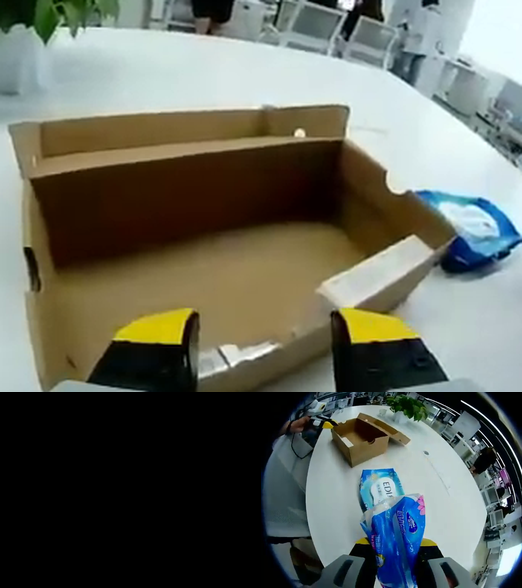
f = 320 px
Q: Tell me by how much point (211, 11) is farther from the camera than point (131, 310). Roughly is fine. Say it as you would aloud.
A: two hundred twenty-seven centimetres
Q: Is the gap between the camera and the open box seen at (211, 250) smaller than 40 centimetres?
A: yes
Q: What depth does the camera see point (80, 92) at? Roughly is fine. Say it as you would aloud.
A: forty-seven centimetres
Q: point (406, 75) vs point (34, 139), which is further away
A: point (406, 75)
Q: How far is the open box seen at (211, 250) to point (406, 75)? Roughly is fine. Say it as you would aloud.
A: three hundred ninety-six centimetres
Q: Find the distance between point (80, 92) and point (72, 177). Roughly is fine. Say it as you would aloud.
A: thirty-eight centimetres
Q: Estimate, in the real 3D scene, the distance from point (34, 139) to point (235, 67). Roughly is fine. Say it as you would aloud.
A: fifty-seven centimetres
